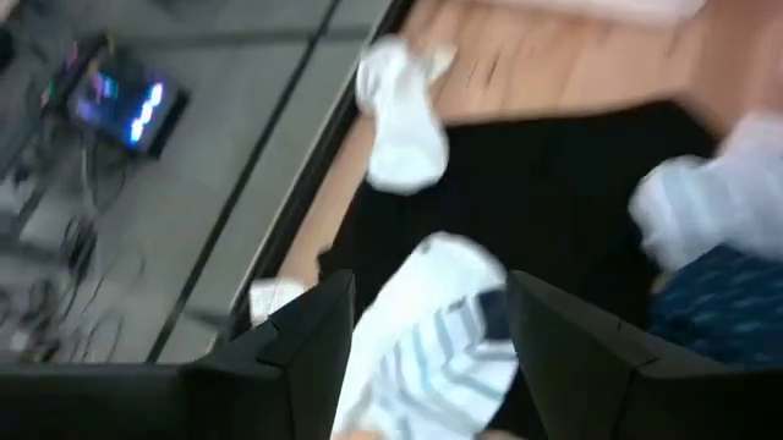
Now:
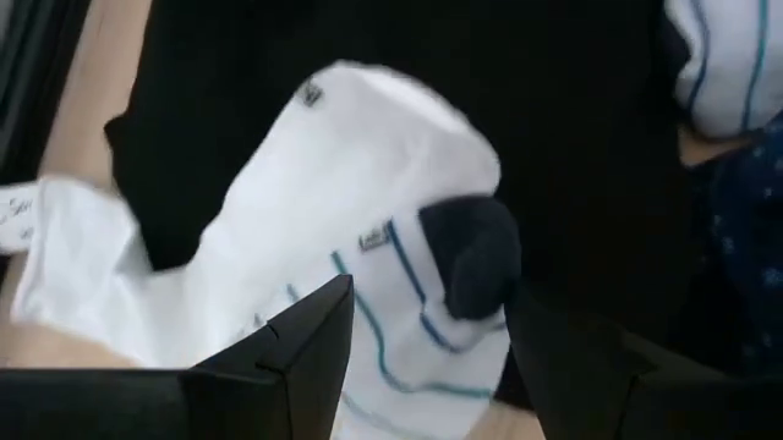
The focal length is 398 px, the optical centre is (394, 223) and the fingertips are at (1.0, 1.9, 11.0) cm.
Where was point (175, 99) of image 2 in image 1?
[362, 245]
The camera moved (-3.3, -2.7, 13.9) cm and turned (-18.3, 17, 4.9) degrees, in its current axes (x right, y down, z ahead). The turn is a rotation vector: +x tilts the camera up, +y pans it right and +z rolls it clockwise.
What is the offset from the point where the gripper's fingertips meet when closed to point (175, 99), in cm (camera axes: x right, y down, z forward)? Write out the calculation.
In image 1: (362, 245)
Lens distortion: small
Without the rotation = (362, 245) rotated by (18.3, -17, -4.9) degrees = (229, 120)
Shift in x = 229 - 175 = 54 px
Pixels from centre = 229 - 394 = -165 px
Depth = (focal length × move right - pixels from centre × move ahead) / shift = (398 × (-3.3) - (-165) × 13.9) / 54 = (-1313.4 - (-2293.5)) / 54 = 980.1 / 54 = 18.2 cm
Right of the camera ≈ -10.2 cm
Down from the camera ≈ -5.7 cm
From the fingertips = (right, down, depth) - fingertips = (-10.2, -5.7, 18.2) - (1.0, 1.9, 11.0) = (-11.2, -7.6, 7.2) cm
Between the fingers? no
